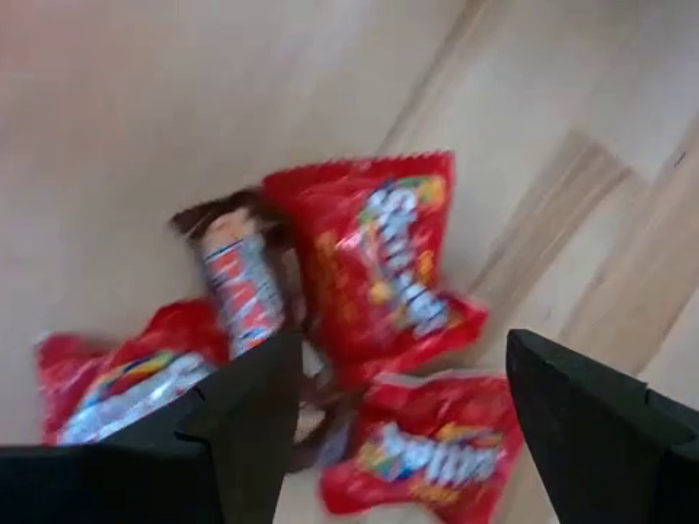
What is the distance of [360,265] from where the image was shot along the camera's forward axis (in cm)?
15.3

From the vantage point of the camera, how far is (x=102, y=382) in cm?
14.9

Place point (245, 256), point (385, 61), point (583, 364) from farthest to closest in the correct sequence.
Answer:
point (385, 61)
point (245, 256)
point (583, 364)

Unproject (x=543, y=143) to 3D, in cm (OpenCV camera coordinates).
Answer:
(7.4, -4.5, 17.8)

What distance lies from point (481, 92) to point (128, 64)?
0.123 meters

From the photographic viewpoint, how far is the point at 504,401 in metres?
0.179

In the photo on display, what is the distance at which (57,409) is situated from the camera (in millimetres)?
154

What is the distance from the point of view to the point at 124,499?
4.0 centimetres

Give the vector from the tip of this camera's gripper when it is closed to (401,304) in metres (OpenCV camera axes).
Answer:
(0.003, -0.006, 0.045)

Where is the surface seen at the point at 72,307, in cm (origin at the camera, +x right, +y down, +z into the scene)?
(-9.5, 1.6, 16.4)

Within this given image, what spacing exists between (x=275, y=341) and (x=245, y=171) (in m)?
0.088

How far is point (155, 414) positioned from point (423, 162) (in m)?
0.119

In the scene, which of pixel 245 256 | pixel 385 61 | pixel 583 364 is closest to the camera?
pixel 583 364

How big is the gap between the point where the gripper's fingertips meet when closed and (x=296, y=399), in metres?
0.028

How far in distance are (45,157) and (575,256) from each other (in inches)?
7.67

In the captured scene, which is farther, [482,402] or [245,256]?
[482,402]

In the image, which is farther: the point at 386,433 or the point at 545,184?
the point at 545,184

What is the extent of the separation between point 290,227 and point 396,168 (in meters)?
0.041

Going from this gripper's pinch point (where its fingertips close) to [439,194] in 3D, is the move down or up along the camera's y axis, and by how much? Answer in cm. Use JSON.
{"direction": "up", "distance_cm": 4.3}

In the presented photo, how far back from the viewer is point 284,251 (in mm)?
153

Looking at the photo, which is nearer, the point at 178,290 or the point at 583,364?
the point at 583,364

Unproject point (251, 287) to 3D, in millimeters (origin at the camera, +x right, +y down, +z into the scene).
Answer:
(-30, 8, 146)

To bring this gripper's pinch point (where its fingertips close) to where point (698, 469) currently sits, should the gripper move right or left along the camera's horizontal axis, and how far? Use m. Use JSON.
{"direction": "right", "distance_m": 0.027}

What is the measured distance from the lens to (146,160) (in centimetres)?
16.2

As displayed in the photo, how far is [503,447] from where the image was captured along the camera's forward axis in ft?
0.577

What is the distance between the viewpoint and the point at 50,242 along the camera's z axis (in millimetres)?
161
